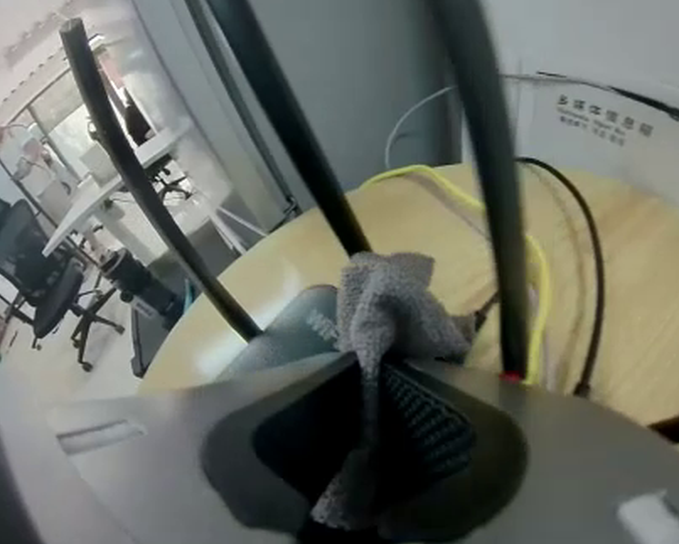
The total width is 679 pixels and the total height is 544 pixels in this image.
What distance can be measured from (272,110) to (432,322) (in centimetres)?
10.6

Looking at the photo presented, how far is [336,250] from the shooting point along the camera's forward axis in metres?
0.236

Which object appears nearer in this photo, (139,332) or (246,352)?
(246,352)

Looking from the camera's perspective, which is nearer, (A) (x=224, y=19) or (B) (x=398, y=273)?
(A) (x=224, y=19)

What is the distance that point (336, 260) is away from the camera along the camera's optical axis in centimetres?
22.9

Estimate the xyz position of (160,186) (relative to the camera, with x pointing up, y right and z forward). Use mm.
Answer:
(879, -2005, 2450)

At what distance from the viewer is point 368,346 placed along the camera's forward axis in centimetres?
10.6

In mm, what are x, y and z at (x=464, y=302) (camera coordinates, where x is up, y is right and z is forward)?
(-23, 87, 167)

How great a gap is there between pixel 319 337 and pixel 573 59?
339 mm

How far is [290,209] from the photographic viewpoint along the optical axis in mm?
353

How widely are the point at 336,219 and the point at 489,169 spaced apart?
0.072 metres

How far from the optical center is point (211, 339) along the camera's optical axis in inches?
8.61

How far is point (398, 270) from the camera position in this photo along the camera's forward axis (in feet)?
0.366

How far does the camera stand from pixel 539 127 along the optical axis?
21.9 cm

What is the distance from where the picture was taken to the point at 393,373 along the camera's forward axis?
3.85 inches

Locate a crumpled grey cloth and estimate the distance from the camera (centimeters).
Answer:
(388, 302), 10.7 centimeters

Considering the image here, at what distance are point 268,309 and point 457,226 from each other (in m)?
0.179

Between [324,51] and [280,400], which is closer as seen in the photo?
[280,400]
